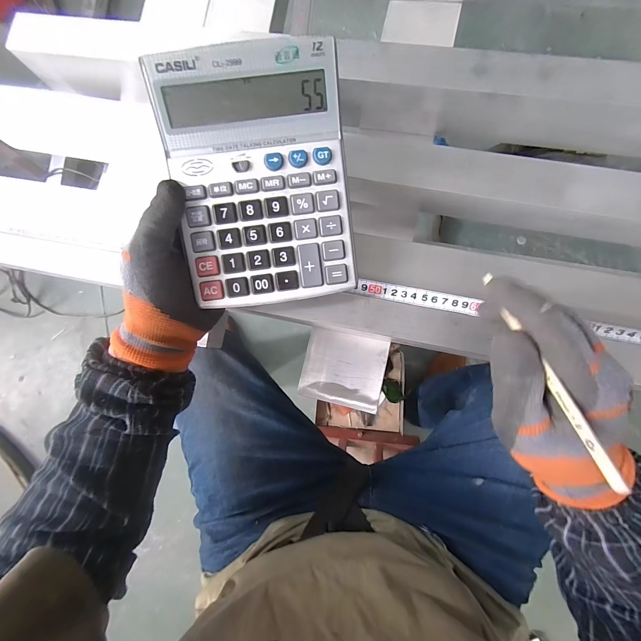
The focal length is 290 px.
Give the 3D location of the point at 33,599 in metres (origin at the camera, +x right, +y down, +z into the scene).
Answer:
(-0.192, 0.187, 0.197)

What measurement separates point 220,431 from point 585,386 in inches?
16.22

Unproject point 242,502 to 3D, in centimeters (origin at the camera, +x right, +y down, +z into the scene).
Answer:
(-10.9, 25.5, 41.2)

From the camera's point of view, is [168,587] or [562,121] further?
[168,587]

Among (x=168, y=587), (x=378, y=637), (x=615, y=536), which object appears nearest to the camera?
(x=615, y=536)

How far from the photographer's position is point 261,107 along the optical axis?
23.6 centimetres

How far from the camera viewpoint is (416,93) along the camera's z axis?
33.3 centimetres

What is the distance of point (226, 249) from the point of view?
251 mm

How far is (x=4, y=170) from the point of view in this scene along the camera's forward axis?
1.163 metres

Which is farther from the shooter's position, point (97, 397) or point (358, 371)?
point (358, 371)

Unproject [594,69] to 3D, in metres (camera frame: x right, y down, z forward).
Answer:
(0.281, -0.258, 0.302)

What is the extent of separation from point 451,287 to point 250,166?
0.215 meters

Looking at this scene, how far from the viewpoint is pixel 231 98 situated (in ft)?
0.755

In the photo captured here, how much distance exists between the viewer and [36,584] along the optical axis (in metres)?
0.201

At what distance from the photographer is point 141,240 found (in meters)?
0.220

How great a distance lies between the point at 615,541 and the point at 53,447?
0.426 meters

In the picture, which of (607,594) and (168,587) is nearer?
(607,594)

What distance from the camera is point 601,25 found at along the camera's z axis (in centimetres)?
93.7

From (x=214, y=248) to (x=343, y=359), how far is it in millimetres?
197

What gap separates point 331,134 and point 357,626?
39.2 cm

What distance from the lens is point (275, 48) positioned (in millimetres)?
220

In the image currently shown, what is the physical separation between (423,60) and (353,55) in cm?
8.0

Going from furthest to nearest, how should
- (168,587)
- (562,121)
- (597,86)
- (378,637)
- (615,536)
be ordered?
(168,587) > (562,121) > (597,86) > (378,637) > (615,536)
